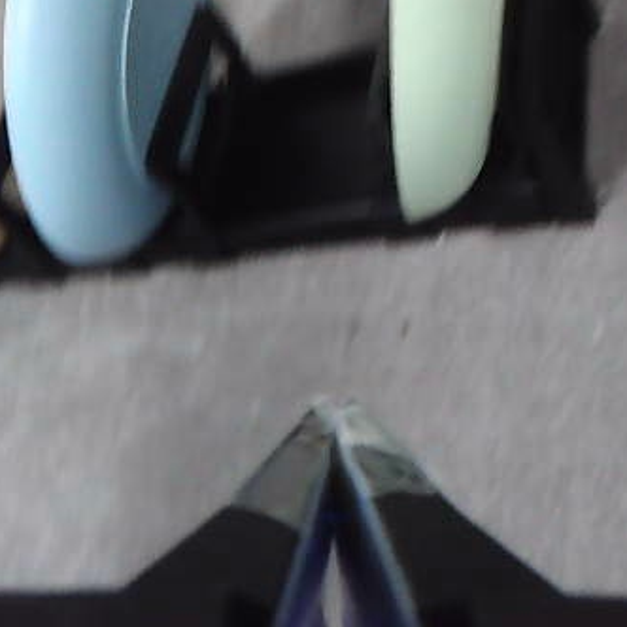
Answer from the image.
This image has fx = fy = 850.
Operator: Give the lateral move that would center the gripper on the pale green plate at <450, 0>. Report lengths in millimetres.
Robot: Right: 31 mm
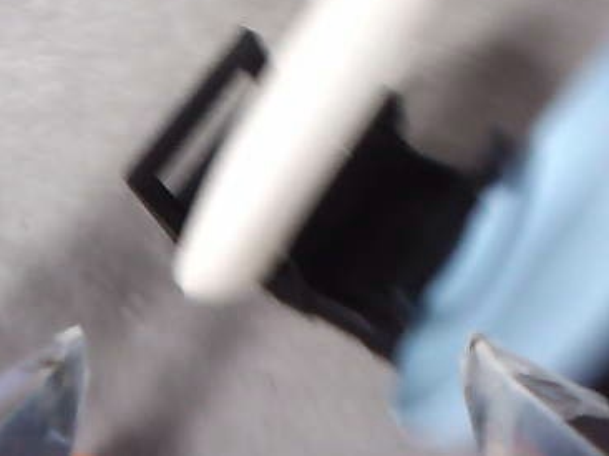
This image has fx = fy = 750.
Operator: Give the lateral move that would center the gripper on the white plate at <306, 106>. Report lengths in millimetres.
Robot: Right: 11 mm
